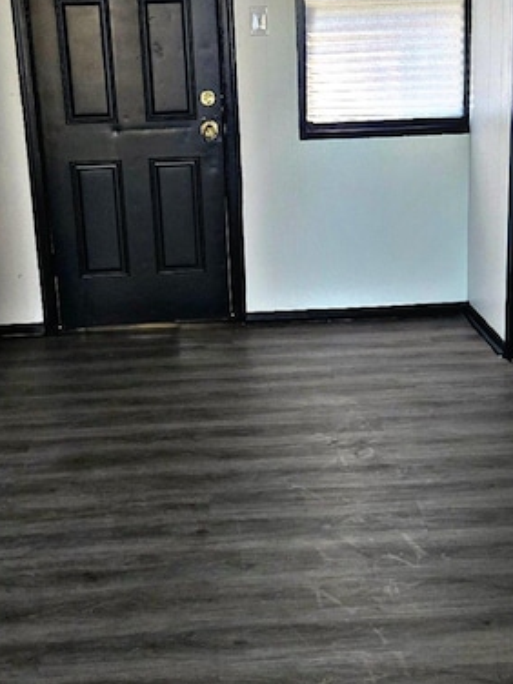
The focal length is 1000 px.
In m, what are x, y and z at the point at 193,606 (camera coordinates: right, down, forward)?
(-0.16, 0.69, 2.66)

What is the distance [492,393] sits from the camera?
3962 mm

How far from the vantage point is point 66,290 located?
16.2 feet

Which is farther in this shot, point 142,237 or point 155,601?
point 142,237

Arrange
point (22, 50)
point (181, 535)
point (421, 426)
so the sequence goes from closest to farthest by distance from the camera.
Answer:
point (181, 535), point (421, 426), point (22, 50)

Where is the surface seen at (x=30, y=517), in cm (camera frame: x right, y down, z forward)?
(-71, 55, 319)

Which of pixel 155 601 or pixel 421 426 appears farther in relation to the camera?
pixel 421 426

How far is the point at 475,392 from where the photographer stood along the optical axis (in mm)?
3992

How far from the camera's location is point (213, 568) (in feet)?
9.29

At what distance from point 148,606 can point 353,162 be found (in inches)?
106

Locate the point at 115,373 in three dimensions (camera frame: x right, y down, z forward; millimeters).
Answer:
(-617, 136, 4418)

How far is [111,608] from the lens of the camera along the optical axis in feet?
8.80

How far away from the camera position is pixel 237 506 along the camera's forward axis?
3.17 metres

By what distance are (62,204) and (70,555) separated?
2279 millimetres

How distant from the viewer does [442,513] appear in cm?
305

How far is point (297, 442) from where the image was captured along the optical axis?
11.8 ft

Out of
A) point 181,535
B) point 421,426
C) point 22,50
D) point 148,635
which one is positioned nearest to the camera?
point 148,635

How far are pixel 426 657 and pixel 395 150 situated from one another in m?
2.89

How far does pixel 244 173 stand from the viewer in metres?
4.75

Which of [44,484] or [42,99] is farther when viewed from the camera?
[42,99]

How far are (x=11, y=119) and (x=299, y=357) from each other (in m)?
1.75

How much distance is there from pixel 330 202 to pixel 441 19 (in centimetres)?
101

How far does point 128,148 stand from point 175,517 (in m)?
2.21
